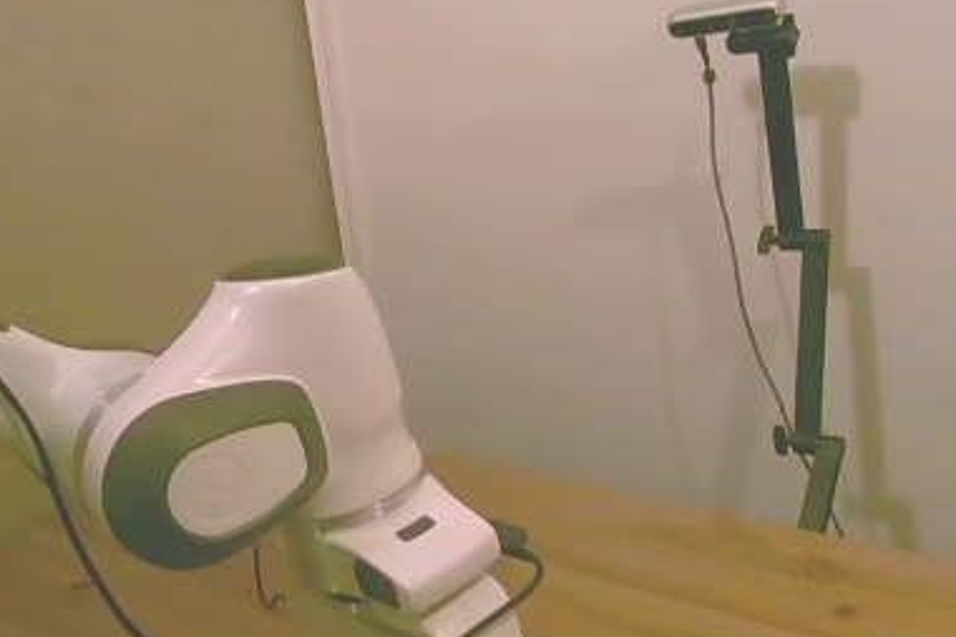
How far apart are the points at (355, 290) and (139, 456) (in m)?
0.139
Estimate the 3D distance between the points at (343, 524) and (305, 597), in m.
0.133
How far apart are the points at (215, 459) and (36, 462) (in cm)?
14.1
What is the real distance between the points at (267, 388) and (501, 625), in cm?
17.1
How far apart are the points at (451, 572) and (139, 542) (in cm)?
15.2
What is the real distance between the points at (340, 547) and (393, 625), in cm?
6.7
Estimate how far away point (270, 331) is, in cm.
48.7
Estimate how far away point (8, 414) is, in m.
0.524
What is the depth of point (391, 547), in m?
0.505
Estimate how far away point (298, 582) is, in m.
0.627
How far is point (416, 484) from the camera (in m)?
0.535
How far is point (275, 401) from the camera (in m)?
0.471
